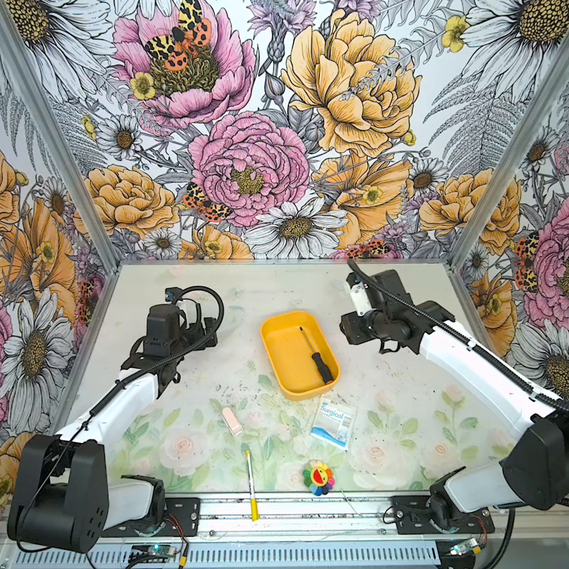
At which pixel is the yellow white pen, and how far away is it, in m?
(254, 506), 0.767 m
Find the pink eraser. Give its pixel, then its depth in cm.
(232, 422), 85.7 cm
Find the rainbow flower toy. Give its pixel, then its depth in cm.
(317, 475), 79.5 cm
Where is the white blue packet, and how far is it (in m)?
(334, 423), 0.878 m
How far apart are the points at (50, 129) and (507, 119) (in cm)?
114.7
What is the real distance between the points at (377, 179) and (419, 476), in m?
0.78
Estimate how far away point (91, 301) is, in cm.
115.8
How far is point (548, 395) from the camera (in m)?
0.46
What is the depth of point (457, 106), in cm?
89.0
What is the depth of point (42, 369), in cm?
90.1
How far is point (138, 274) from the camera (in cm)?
121.7
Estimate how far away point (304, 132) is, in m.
0.94
